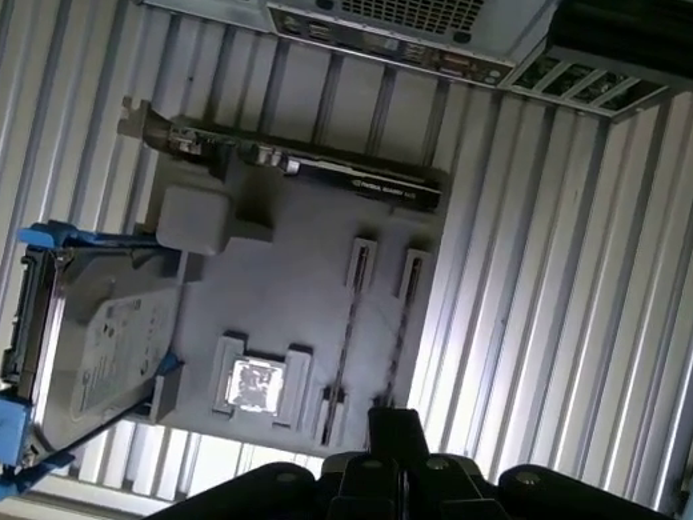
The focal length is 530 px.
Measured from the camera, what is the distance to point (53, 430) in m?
0.239

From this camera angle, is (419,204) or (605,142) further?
(605,142)

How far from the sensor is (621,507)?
97mm

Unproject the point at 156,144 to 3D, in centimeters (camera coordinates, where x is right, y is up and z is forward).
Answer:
(-9.8, 5.9, 27.2)

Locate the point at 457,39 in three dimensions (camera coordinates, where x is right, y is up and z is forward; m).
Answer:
(0.064, 0.127, 0.301)

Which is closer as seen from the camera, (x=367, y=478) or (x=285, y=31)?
(x=367, y=478)

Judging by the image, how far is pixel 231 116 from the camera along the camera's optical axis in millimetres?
373

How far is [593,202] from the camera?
0.370 meters

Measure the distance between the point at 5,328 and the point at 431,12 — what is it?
14.00 inches

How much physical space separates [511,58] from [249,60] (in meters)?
0.178

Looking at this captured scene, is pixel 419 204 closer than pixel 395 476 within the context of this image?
No

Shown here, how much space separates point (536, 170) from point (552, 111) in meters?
0.043

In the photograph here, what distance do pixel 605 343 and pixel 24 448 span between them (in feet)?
1.169

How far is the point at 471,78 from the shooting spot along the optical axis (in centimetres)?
35.1

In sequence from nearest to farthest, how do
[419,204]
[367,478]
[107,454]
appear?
[367,478] → [419,204] → [107,454]

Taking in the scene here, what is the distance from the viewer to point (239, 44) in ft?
1.220

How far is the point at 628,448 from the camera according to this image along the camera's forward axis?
14.76 inches

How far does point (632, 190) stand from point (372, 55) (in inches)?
8.15

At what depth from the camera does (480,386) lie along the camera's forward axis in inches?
14.74

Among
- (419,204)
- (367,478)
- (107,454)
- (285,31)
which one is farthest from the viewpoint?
(107,454)

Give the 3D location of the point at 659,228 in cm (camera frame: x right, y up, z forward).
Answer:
(22.4, 2.2, 37.1)

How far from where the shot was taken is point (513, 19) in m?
0.265

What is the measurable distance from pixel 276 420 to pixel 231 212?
181 millimetres
